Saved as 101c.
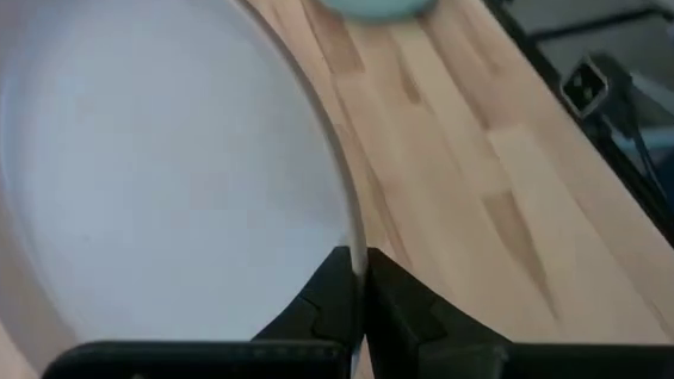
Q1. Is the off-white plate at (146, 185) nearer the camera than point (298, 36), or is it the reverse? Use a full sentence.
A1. Comparing the off-white plate at (146, 185) and point (298, 36), the smaller distance from the camera belongs to the off-white plate at (146, 185).

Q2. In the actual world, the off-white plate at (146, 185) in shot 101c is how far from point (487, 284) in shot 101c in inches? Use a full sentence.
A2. As the crow flies, the off-white plate at (146, 185) in shot 101c to point (487, 284) in shot 101c is 10.8 inches.

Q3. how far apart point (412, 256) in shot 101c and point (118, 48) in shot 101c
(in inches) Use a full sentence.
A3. Between point (412, 256) in shot 101c and point (118, 48) in shot 101c, the distance is 10.5 inches.

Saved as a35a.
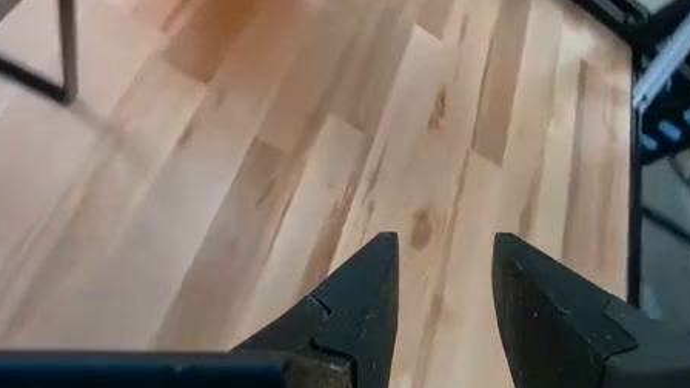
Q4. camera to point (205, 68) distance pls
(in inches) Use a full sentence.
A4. Measured from the camera, point (205, 68) is 14.9 inches away.

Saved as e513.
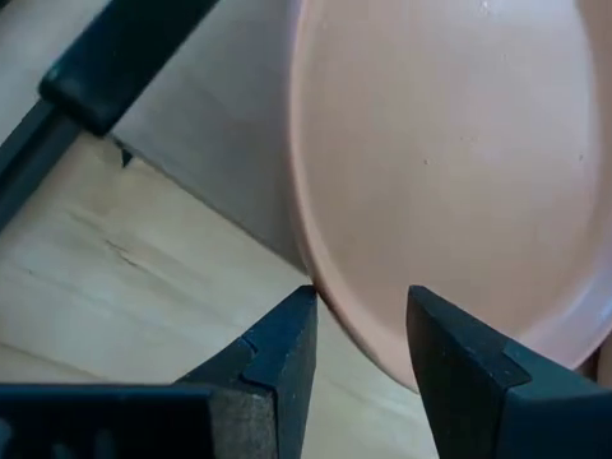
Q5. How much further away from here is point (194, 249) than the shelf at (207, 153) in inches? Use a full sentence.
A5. In this image, point (194, 249) is behind the shelf at (207, 153) by roughly 5.9 inches.

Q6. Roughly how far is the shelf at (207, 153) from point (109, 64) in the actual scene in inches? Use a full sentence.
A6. A straight line from the shelf at (207, 153) to point (109, 64) would be 1.6 inches long.

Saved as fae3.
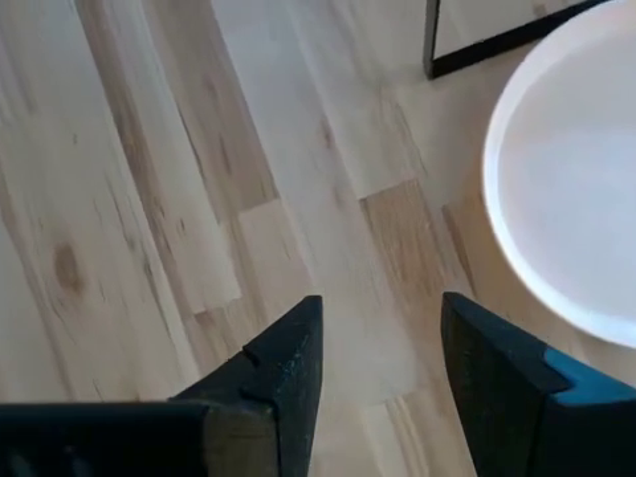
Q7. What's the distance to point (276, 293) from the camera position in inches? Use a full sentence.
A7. Measured from the camera, point (276, 293) is 10.6 inches away.

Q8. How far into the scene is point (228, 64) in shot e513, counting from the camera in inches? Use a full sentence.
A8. From the look of it, point (228, 64) in shot e513 is 4.1 inches from the camera.

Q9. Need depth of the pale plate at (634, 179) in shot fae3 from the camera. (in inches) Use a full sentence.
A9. The depth at the pale plate at (634, 179) in shot fae3 is 9.1 inches.

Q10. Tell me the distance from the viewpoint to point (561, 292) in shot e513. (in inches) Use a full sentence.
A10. From the lens, point (561, 292) in shot e513 is about 6.5 inches away.

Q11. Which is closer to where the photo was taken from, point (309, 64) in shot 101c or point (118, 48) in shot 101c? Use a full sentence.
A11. Of point (118, 48) in shot 101c and point (309, 64) in shot 101c, the one nearer the lens is point (118, 48) in shot 101c.

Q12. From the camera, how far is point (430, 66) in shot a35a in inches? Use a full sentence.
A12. The camera's distance to point (430, 66) in shot a35a comes out to 18.7 inches.

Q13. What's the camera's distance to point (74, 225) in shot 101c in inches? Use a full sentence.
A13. Measured from the camera, point (74, 225) in shot 101c is 6.2 inches away.

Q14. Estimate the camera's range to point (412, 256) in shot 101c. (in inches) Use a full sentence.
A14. The distance between the lens and point (412, 256) in shot 101c is 13.1 inches.

